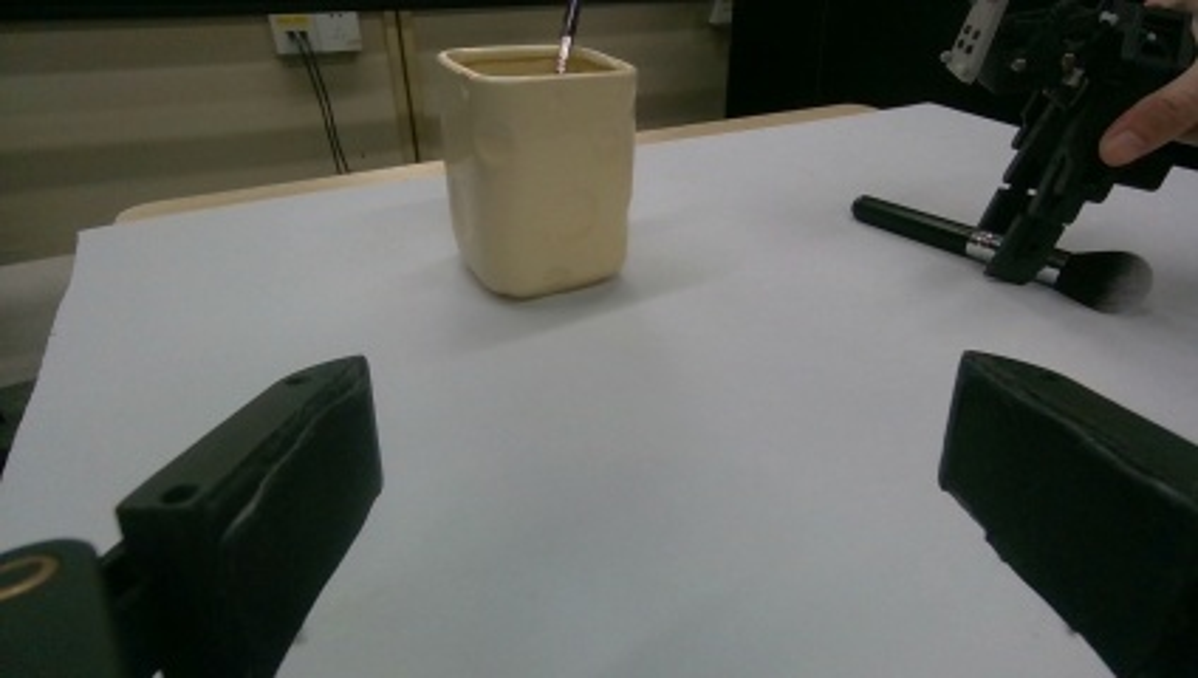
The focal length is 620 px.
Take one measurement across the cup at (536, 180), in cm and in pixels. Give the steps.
Real size ≈ 13.4 cm
Endpoints: (536, 46), (536, 295)
Size in the image = 295 − 46 = 249 px
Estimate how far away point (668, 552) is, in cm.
19.4
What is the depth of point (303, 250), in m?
0.362
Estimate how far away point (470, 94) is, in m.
0.259
